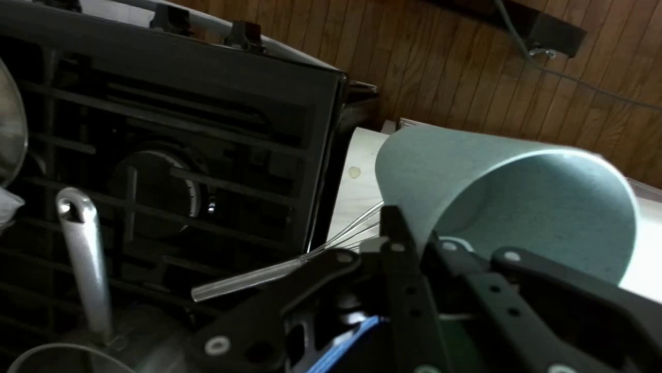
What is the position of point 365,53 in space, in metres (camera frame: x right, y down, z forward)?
(0.097, -0.421, 1.175)

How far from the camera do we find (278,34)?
1.206 meters

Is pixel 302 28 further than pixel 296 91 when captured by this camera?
Yes

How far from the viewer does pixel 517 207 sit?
202 mm

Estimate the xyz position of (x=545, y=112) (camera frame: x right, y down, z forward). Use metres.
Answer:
(0.646, -0.237, 1.161)

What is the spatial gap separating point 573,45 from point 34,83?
1165mm

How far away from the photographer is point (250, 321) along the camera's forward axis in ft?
0.303

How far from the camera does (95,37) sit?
1.214 ft

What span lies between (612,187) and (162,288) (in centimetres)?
46.0

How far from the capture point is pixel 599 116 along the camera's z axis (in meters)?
1.146

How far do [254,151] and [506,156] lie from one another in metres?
0.309

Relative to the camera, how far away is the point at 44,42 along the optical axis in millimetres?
380

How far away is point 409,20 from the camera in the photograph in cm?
113.1

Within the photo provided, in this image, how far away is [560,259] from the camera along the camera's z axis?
0.597 ft

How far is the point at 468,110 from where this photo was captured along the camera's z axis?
3.896 feet

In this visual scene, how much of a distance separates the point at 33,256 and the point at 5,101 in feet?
0.610

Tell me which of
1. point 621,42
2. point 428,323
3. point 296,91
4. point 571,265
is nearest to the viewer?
point 428,323

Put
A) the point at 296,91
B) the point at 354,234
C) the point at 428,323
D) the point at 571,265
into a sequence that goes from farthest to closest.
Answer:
the point at 354,234, the point at 296,91, the point at 571,265, the point at 428,323

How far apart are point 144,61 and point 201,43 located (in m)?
0.062

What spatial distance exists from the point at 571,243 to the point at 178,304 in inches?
16.68

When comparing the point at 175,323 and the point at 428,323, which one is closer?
the point at 428,323

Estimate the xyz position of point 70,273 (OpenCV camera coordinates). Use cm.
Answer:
(-33.2, 10.5, 47.8)
